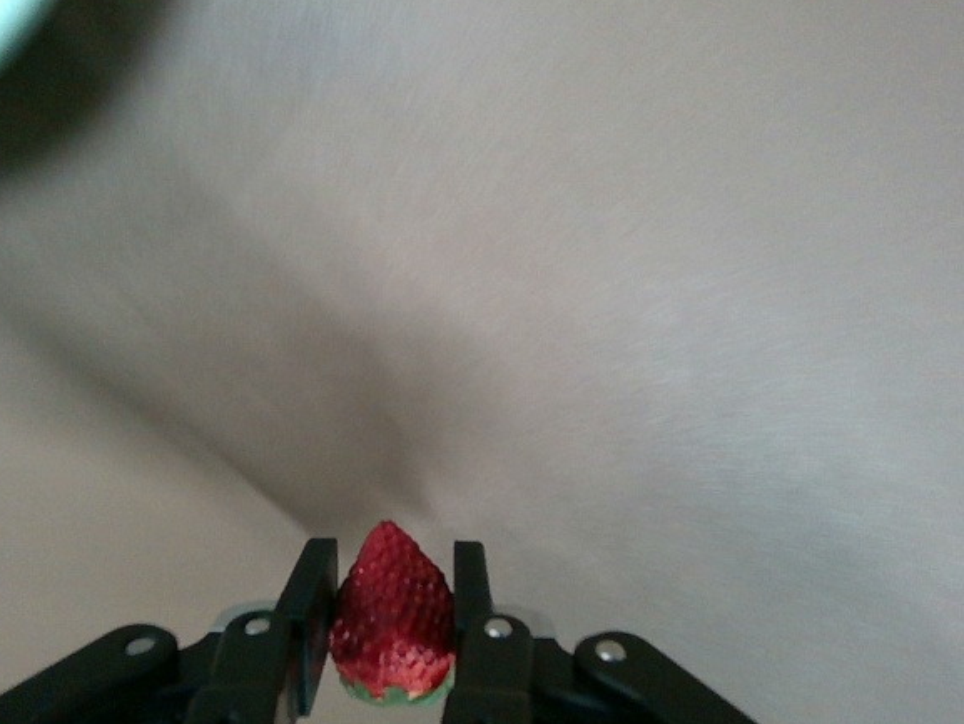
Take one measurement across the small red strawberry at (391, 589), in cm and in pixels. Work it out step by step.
True size: about 3.9 cm
Endpoints: (391, 522), (391, 703)
Size in pixels = 703 - 522 = 181 px
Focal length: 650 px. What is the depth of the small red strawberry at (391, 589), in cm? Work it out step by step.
Distance from the camera = focal length * true size / size in pixels = 650 * 3.9 / 181 = 14.0 cm
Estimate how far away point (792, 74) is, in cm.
15.5
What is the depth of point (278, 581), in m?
0.197
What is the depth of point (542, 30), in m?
0.155
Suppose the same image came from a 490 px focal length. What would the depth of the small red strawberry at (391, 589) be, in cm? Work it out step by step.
Distance from the camera = focal length * true size / size in pixels = 490 * 3.9 / 181 = 10.6 cm
